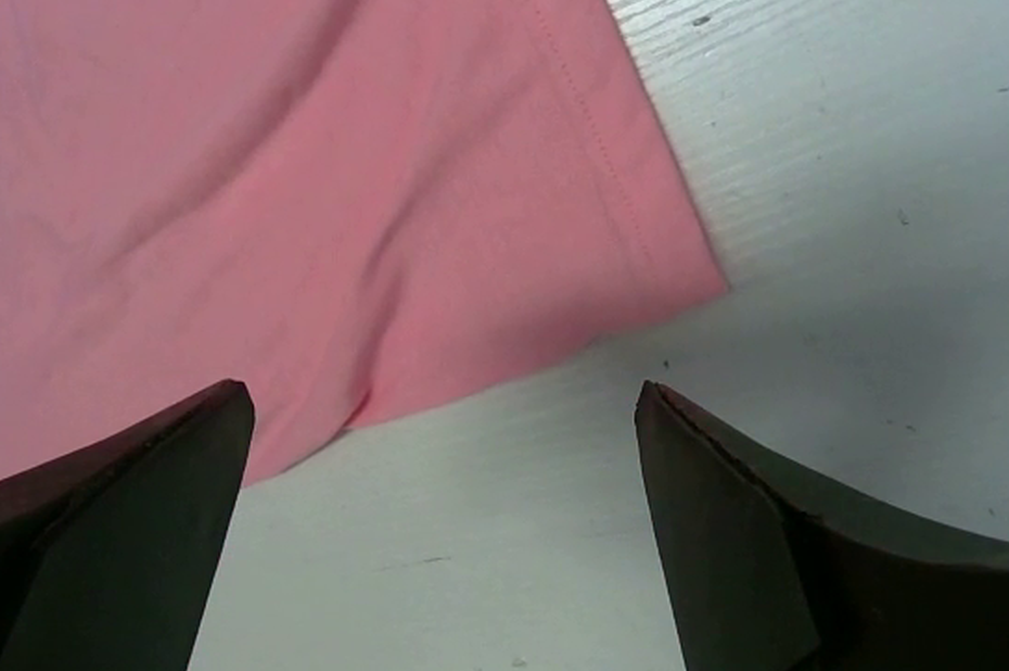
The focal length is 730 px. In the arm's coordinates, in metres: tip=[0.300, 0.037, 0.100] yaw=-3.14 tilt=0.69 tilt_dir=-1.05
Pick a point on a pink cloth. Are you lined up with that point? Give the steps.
Pink cloth: pixel (306, 132)
Spot straight below the gripper: (561, 294)
Error right in the picture: about -0.090 m
Error up in the picture: about 0.047 m
Picture right, in the arm's axes = (cos(yaw), sin(yaw)) = (cos(-3.14), sin(-3.14)) = (-1.000, -0.002)
Picture up, in the arm's axes = (-sin(yaw), cos(yaw)) = (0.002, -1.000)
Move = error right * picture right + error up * picture up = -0.090 * (-1.000, -0.002) + 0.047 * (0.002, -1.000) = (0.090, -0.047) m
Goal = tip + move = (0.300, 0.037) + (0.090, -0.047) = (0.390, -0.010) m
Distance to move = sqrt(0.090^2 + (-0.047)^2) = 0.102 m
Lined up (within 0.02 m)? 0.102 >= 0.02, so no
